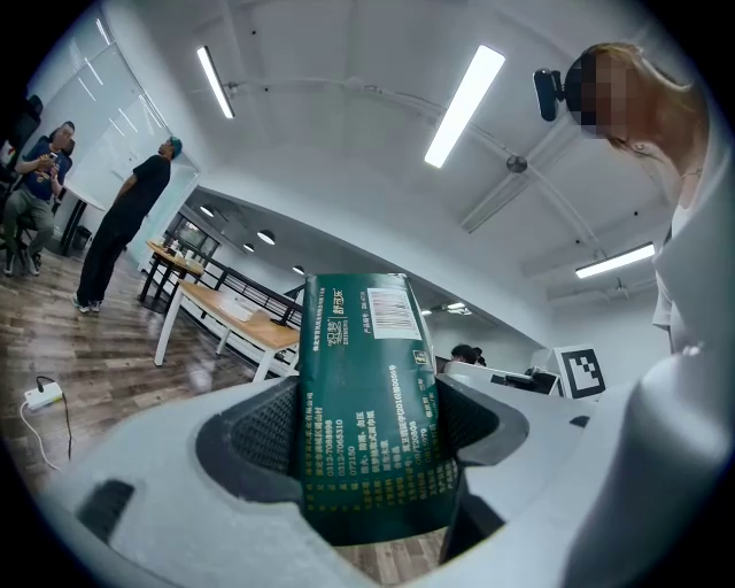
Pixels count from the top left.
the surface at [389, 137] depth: 7 feet
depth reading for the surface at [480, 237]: 9 feet
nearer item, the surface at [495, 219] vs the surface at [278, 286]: the surface at [495, 219]
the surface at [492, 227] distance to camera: 9 feet
